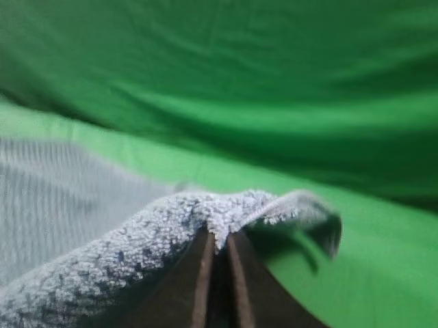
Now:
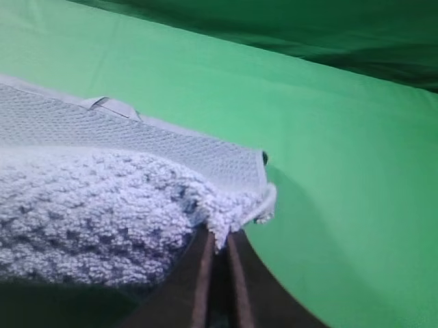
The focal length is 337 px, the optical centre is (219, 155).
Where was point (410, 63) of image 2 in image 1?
out of view
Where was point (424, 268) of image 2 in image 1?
out of view
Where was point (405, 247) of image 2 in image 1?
out of view
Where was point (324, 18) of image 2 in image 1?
[427, 149]
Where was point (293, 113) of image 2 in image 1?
[399, 256]
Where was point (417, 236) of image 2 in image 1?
out of view
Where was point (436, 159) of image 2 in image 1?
out of view
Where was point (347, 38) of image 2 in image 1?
out of view
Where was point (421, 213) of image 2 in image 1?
out of view
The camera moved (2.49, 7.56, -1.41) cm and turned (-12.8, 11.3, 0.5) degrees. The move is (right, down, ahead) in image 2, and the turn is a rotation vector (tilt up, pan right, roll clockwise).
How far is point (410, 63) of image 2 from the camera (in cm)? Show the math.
Same point in image 1: out of view, so can't triangulate
Depth ≈ 47.4 cm
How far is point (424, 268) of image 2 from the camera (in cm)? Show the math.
Same point in image 1: out of view, so can't triangulate
Depth ≈ 38.0 cm
